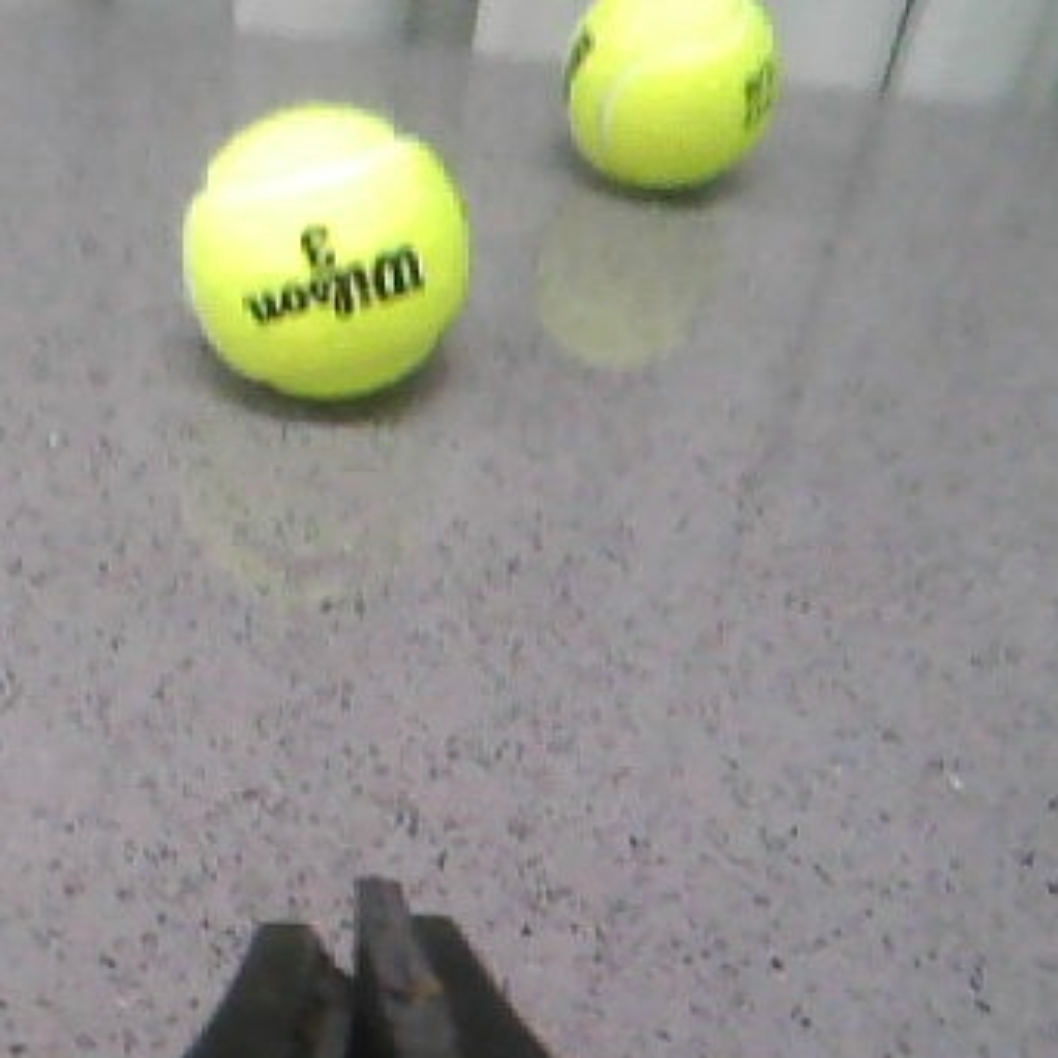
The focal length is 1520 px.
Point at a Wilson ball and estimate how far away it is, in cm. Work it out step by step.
Location: (327, 218)
Edge pixels: (325, 107), (325, 398)
Apparent span = 398 - 107 = 291 px
Physical span ≈ 7.0 cm
Distance from the camera = focal length · physical span / apparent span = 1520 · 7.0 / 291 = 36.6 cm
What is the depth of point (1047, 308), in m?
0.464
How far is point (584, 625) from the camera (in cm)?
33.1
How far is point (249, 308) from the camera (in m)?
0.364
